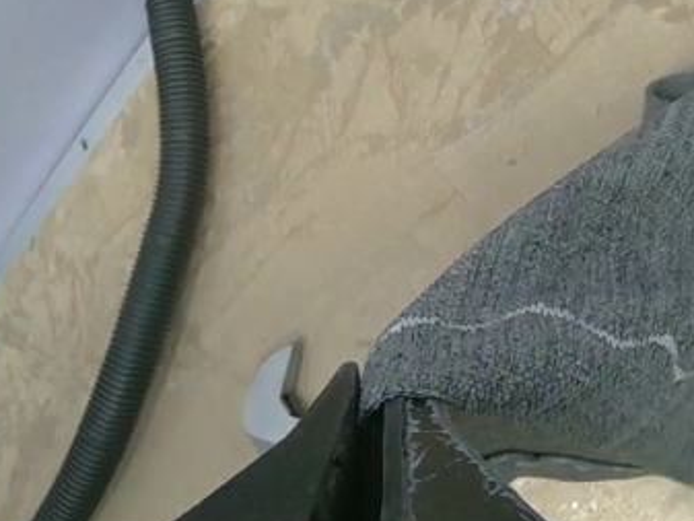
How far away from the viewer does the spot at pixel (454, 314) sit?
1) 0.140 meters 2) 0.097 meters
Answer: 1
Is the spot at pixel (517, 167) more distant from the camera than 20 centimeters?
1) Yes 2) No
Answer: 1
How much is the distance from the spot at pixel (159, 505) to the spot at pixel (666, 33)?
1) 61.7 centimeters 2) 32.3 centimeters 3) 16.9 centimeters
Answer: 2
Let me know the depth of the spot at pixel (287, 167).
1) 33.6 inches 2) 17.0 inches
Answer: 2
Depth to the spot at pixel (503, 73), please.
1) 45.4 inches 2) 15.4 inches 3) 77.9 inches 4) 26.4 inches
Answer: 2
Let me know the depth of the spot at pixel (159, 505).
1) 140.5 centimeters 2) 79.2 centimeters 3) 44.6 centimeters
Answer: 3
